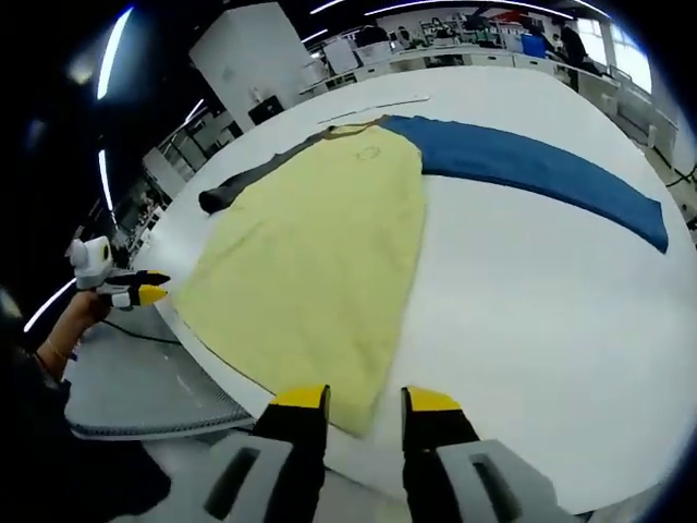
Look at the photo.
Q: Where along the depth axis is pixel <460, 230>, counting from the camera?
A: Estimated at 0.156 m.
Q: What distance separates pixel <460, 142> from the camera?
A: 0.221 m or so.
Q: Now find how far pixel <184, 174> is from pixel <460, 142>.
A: ~6.420 m
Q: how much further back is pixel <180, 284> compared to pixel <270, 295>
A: Something like 0.128 m.
